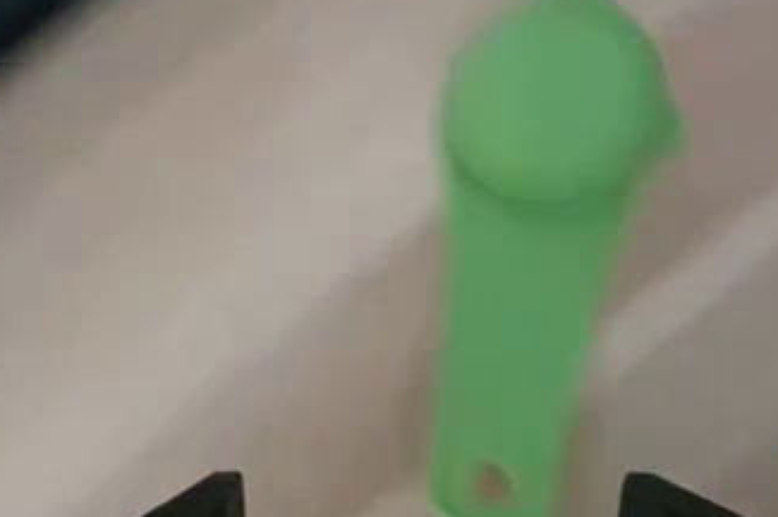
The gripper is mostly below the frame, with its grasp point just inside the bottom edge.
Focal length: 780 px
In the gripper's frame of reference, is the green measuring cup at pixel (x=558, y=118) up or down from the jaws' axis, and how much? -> Shift 4.8 cm up.
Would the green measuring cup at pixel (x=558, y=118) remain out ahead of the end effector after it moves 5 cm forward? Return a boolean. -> True
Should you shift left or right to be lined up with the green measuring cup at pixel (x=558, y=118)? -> Right, as far as I can tell.
